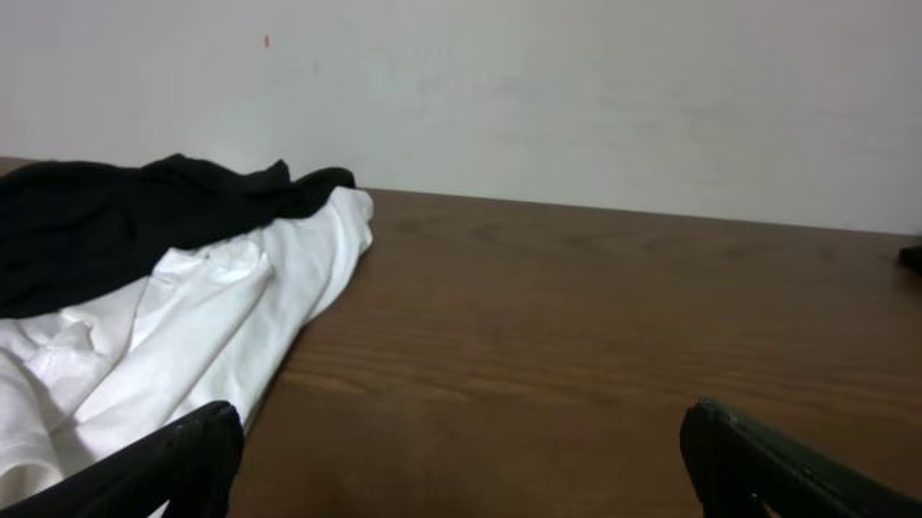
tcp to the white cloth at (117, 361) along the approach axis, how far
Options: 8.0 cm | 14.9 cm | 4.4 cm
14.9 cm
How far away is the black garment at (94, 216) from the hand's fingertips?
Options: 23.6 cm | 13.0 cm | 42.6 cm | 7.2 cm
42.6 cm
Which way to the white cloth at (117, 361) from the tool tip, left or right?
Options: left | right
left
